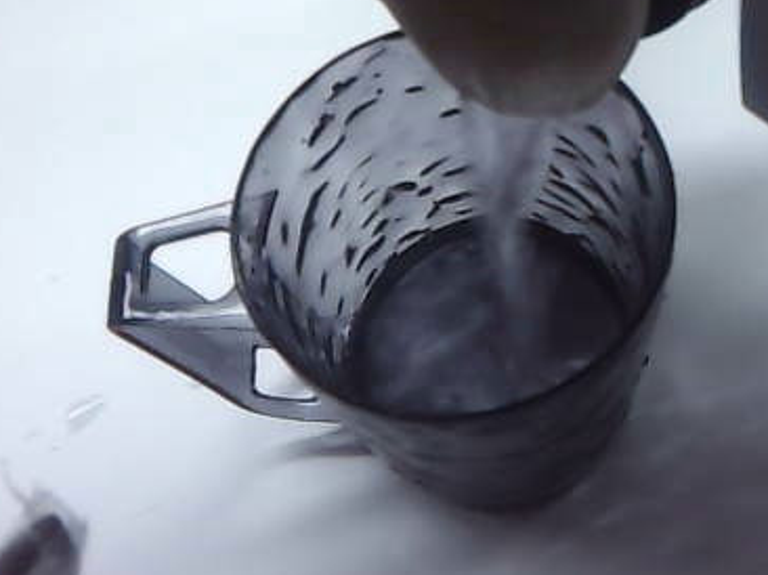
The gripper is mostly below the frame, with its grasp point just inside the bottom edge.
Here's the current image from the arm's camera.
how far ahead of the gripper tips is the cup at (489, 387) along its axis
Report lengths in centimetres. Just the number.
12

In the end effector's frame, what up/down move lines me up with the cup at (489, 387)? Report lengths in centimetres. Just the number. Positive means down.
9

